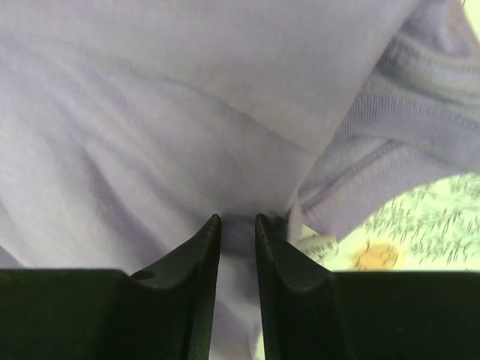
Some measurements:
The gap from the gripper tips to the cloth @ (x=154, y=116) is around 6.4 centimetres.
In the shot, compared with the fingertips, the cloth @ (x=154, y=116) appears higher.
